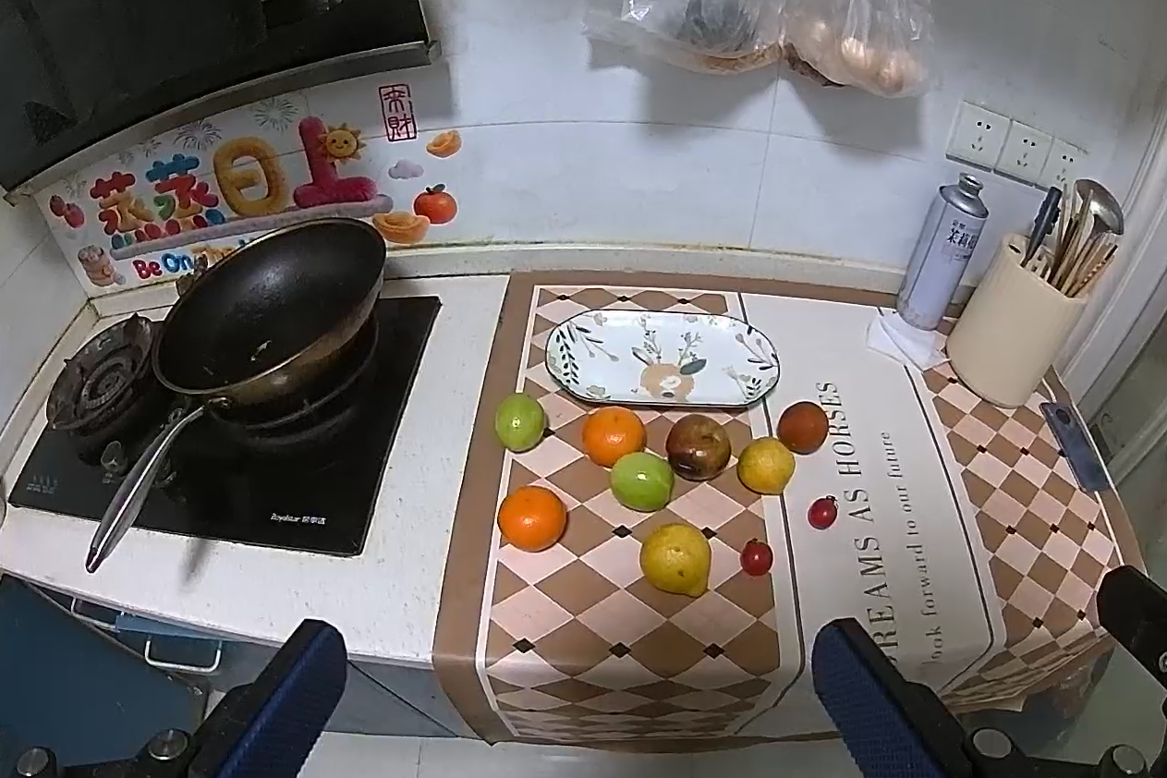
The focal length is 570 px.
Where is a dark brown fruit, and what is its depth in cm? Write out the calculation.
Position in the image: (699, 446)
Endpoints: (682, 417), (713, 478)
Span in the image = sqrt((713 - 682)^2 + (478 - 417)^2) = 68 px
Real span: about 6.7 cm
Depth = focal length * real span / span in the image = 570 * 6.7 / 68 = 56.2 cm
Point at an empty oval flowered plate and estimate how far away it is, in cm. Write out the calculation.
Position in the image: (662, 358)
Endpoints: (544, 354), (780, 366)
Span in the image = sqrt((780 - 544)^2 + (366 - 354)^2) = 236 px
Real span: about 28.0 cm
Depth = focal length * real span / span in the image = 570 * 28.0 / 236 = 67.6 cm
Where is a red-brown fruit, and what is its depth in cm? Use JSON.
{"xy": [803, 428], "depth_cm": 56.4}
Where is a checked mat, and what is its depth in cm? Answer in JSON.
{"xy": [630, 643], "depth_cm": 47.3}
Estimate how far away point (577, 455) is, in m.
0.595
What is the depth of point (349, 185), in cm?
68.2
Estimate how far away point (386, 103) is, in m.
0.585
